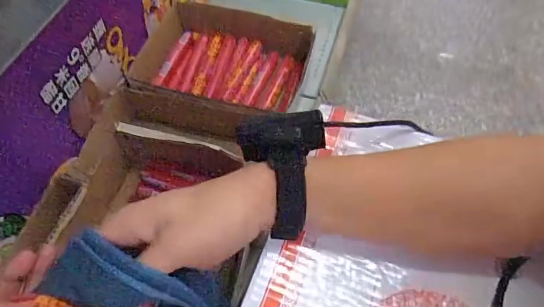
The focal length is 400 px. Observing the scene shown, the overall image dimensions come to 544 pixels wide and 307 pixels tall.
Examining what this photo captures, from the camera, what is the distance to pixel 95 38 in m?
0.65

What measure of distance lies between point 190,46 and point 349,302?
723mm

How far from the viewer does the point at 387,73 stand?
1264 millimetres

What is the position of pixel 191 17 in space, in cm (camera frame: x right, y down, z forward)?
(-18.4, -30.7, 88.4)

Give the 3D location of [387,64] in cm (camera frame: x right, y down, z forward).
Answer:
(36.4, -28.3, 128.3)

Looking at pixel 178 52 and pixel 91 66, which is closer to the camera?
pixel 91 66

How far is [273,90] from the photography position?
874 millimetres

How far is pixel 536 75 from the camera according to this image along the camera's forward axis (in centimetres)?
131.7

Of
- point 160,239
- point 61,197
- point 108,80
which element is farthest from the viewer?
point 108,80

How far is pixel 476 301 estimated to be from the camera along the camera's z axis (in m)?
0.32

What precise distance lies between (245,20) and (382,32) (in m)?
0.73

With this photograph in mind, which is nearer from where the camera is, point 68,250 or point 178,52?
point 68,250

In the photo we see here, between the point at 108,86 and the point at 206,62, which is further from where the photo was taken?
the point at 206,62

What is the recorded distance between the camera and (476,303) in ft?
1.06

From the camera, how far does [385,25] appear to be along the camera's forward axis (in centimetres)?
144.3

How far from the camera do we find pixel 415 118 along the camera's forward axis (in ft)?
3.77

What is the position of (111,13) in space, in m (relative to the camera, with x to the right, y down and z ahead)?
(-0.297, -0.257, 0.706)

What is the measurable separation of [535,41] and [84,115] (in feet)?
4.54

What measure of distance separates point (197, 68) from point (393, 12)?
0.91 meters

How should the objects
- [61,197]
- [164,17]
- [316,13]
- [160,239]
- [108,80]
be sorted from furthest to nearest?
[316,13] > [164,17] > [108,80] > [61,197] > [160,239]

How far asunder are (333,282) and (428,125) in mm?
948

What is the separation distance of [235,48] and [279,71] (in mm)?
112

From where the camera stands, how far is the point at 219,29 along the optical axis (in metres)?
0.91
